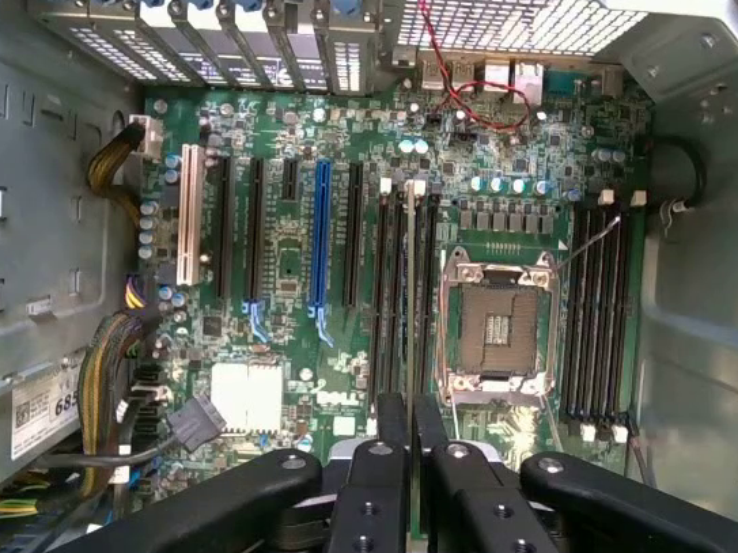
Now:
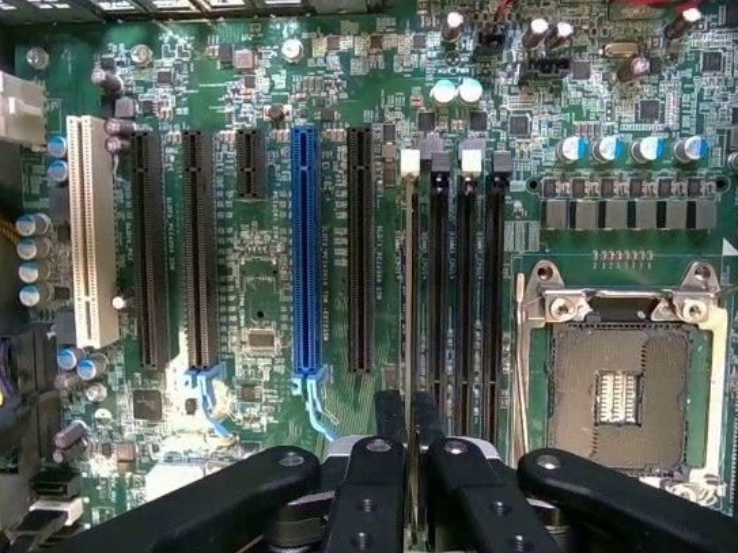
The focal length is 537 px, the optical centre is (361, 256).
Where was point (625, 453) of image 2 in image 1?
[501, 362]
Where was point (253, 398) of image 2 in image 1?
[280, 323]
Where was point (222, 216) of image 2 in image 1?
[269, 210]
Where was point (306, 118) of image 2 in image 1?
[325, 155]
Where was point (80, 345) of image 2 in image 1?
[179, 283]
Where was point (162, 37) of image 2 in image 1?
[240, 100]
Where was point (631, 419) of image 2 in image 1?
[505, 342]
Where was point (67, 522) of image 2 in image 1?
[155, 398]
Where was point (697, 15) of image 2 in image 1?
[544, 116]
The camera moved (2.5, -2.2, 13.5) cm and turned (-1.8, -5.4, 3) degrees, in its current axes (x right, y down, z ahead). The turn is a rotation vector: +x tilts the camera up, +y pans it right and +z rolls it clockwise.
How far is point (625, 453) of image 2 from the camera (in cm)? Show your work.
Same point in image 1: (501, 362)
Lens distortion: small
Corrected for the turn = (501, 362) rotated by (1.8, 5.4, -3) degrees = (561, 339)
Parallax in y = 339 - 453 = -114 px
Pixels from centre = 339 - 256 = 83 px
Depth = (focal length × move down - pixels from centre × move ahead) / parallax = (537 × (-2.2) - 83 × 13.5) / (-114) = (-1181.4 - 1120.5) / (-114) = -2301.9 / (-114) = 20.2 cm
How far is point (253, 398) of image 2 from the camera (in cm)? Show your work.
Same point in image 1: (280, 323)
Lens distortion: small
Corrected for the turn = (280, 323) rotated by (1.8, 5.4, -3) degrees = (334, 308)
Parallax in y = 308 - 398 = -90 px
Pixels from centre = 308 - 256 = 52 px
Depth = (focal length × move down - pixels from centre × move ahead) / parallax = (537 × (-2.2) - 52 × 13.5) / (-90) = (-1181.4 - 702) / (-90) = -1883.4 / (-90) = 20.9 cm
